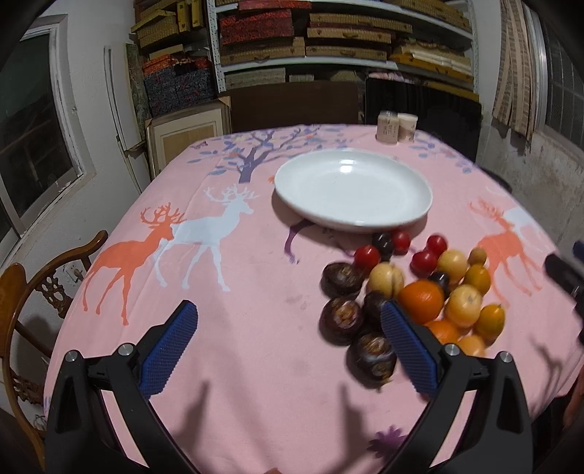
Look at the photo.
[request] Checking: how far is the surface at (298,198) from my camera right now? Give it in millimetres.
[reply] 348mm from the camera.
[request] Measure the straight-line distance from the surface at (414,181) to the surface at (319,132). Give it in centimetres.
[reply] Roughly 40.0cm in a straight line.
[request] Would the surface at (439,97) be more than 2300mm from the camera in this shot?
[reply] no
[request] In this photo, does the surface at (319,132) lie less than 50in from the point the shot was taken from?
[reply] yes
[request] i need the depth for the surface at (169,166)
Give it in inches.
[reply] About 21.1in.
